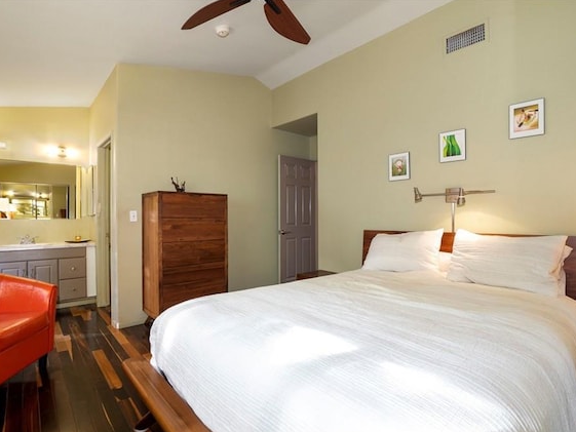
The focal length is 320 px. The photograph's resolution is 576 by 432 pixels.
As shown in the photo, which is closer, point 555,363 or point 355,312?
point 555,363

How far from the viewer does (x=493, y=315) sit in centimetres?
148

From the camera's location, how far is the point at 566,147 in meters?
2.21

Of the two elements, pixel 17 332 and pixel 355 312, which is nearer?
pixel 355 312

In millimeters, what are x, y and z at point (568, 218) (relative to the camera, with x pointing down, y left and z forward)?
(13, -1883, 2197)

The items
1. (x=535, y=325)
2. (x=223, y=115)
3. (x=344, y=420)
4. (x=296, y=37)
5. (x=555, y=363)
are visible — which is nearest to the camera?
(x=344, y=420)

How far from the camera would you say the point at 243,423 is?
1003 mm

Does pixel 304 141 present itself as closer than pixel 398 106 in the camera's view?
No

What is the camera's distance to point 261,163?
14.7 ft

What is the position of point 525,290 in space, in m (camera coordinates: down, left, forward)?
(0.44, -1.41, 1.93)

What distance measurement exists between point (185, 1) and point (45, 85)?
91.0 inches

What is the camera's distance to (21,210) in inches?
158

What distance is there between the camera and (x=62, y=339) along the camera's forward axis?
299cm

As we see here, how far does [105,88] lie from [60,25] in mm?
1247

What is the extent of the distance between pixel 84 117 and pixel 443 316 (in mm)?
5127

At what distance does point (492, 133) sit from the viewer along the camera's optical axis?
2523mm

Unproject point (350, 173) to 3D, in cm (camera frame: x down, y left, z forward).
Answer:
(-47, -70, 359)

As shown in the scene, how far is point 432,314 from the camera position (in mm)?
1518

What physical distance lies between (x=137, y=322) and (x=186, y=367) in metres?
2.50

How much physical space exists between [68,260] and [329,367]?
4156mm

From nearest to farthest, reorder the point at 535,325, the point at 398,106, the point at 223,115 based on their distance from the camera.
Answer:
the point at 535,325 < the point at 398,106 < the point at 223,115

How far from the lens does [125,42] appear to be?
2.97 meters

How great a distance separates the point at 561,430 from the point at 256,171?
3.88 metres
